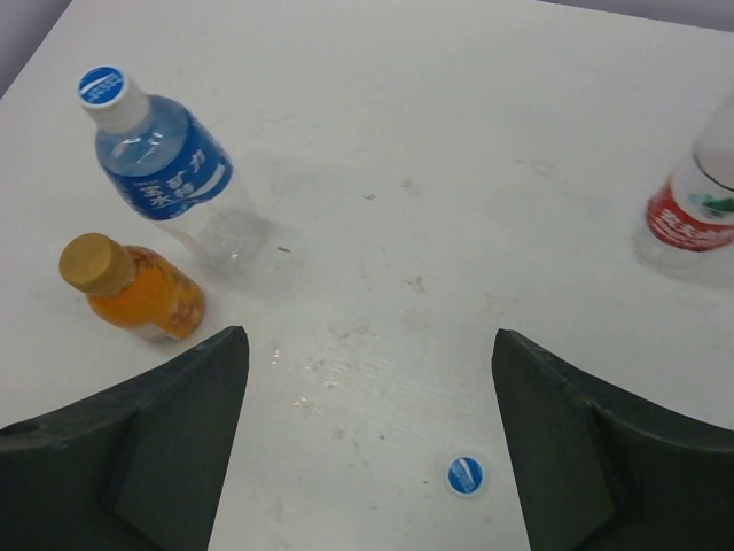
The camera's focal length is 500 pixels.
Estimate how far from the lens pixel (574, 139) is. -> 46.0 centimetres
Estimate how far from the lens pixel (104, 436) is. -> 7.3 centimetres
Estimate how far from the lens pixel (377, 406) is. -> 39.2 centimetres
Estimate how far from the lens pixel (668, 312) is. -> 39.0 centimetres
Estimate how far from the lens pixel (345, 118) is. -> 50.2 centimetres
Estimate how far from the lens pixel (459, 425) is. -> 37.9 centimetres
